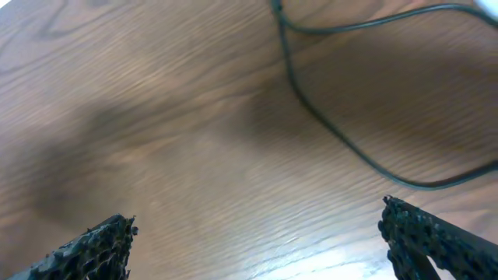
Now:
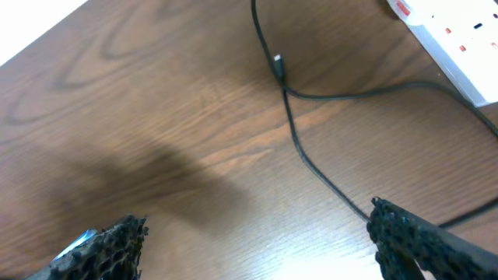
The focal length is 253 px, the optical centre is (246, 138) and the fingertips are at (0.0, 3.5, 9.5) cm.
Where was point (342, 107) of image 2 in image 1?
[348, 39]
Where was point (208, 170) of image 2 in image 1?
[193, 114]
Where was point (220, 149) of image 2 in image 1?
[206, 91]
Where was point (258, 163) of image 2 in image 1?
[248, 104]
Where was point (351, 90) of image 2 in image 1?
[359, 20]
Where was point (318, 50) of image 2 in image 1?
out of view
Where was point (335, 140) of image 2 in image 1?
[337, 76]
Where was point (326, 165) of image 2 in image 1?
[326, 105]
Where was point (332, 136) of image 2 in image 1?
[334, 72]
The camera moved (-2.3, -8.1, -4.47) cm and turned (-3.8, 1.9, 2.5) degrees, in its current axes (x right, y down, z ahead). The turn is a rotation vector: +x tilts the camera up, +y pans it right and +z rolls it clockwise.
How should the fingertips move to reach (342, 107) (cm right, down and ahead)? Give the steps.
Same point in image 1: (348, 39)
Lens distortion: small
Without the rotation = (348, 39) rotated by (3.8, -1.9, -2.5) degrees = (336, 16)
Shift in y = 16 - 107 = -91 px
Pixels from centre = 16 - 138 = -122 px
Depth = (focal length × move down - pixels from centre × move ahead) / shift = (253 × (-8.1) - (-122) × (-4.47)) / (-91) = (-2049.3 - 545.34) / (-91) = -2594.64 / (-91) = 28.5 cm
Right of the camera = (x - centre x) × depth / focal length = (342 - 246) × 28.5 / 253 = 10.8 cm
Down from the camera = (y - centre y) × depth / focal length = (107 - 138) × 28.5 / 253 = -3.5 cm
Offset = (right, down, depth) - fingertips = (10.8, -3.5, 28.5) - (0.0, 3.5, 9.5) = (10.8, -7.0, 19.0) cm
Between the fingers? no
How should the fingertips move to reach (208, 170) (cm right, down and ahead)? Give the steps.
Same point in image 1: (193, 114)
Lens distortion: small
Without the rotation = (193, 114) rotated by (3.8, -1.9, -2.5) degrees = (182, 99)
Shift in y = 99 - 170 = -71 px
Pixels from centre = 99 - 138 = -39 px
Depth = (focal length × move down - pixels from centre × move ahead) / shift = (253 × (-8.1) - (-39) × (-4.47)) / (-71) = (-2049.3 - 174.33) / (-71) = -2223.63 / (-71) = 31.3 cm
Right of the camera = (x - centre x) × depth / focal length = (208 - 246) × 31.3 / 253 = -4.7 cm
Down from the camera = (y - centre y) × depth / focal length = (170 - 138) × 31.3 / 253 = 4.0 cm
Offset = (right, down, depth) - fingertips = (-4.7, 4.0, 31.3) - (0.0, 3.5, 9.5) = (-4.7, 0.5, 21.8) cm
Between the fingers? no
